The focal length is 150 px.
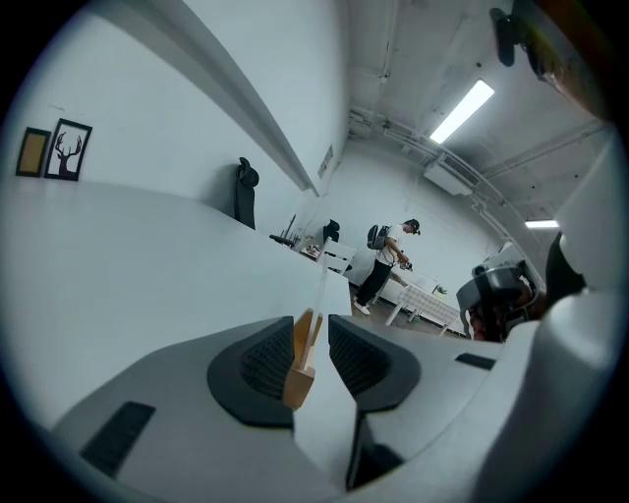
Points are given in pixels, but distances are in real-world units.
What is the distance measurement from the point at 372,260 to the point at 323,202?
4.970ft

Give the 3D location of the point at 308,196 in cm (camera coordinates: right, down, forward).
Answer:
(-8.4, -92.4, 252.3)

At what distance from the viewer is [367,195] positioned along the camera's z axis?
8.952 ft

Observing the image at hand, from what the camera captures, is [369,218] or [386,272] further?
[369,218]

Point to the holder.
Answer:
(301, 362)

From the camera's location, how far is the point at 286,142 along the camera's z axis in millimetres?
1111

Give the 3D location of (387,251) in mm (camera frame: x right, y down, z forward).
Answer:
(1042, 22, 1940)

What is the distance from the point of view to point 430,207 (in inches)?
99.87

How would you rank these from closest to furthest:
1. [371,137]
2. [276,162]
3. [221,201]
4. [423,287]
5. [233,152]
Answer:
1. [233,152]
2. [221,201]
3. [276,162]
4. [423,287]
5. [371,137]

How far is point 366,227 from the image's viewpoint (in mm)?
2797

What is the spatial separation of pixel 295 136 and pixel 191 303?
1.441 m

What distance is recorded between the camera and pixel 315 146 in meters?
1.583

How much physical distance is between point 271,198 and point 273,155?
0.461 metres

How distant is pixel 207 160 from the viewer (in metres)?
0.684

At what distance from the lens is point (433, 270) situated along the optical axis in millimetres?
2632

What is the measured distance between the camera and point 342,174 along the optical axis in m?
2.750

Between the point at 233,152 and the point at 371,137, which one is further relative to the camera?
the point at 371,137

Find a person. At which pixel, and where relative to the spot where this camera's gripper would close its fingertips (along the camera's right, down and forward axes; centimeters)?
(386, 260), offset (102.8, 10.7, 184.4)

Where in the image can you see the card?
[319,290]

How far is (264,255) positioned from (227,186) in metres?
0.813
